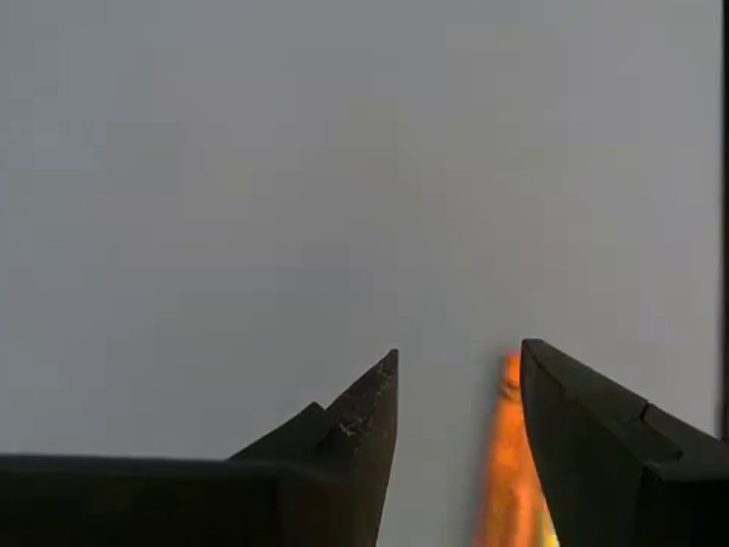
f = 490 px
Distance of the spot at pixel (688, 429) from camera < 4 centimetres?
no
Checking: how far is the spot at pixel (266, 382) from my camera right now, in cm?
15.5 centimetres or so.
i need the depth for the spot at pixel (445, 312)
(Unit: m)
0.166 metres or so.
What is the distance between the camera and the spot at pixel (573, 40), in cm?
Around 17.3 centimetres.
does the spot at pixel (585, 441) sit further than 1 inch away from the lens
yes
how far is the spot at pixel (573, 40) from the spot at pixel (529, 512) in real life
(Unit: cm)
My estimate is 16.7 centimetres.
